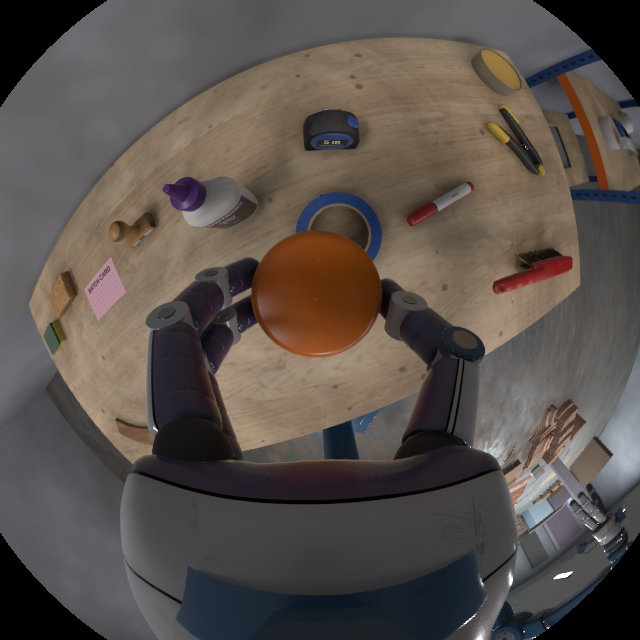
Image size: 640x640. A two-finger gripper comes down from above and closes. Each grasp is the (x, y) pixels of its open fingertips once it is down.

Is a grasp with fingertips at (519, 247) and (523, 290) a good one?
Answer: No

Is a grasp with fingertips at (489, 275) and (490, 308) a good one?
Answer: No

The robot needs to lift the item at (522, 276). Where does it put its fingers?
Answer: [[532, 254], [532, 284]]

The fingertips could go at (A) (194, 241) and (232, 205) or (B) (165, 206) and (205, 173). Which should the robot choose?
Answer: B

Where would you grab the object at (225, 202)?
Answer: [[180, 225], [203, 166]]

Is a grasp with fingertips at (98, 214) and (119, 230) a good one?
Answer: No

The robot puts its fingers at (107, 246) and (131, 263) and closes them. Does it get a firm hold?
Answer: No

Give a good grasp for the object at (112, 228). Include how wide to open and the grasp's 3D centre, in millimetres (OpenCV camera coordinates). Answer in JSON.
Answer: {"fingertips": [[119, 211], [135, 248]], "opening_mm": 71, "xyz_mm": [-281, -132, 236]}

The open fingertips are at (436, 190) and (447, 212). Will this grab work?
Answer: Yes

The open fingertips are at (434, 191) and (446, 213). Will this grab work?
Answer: Yes

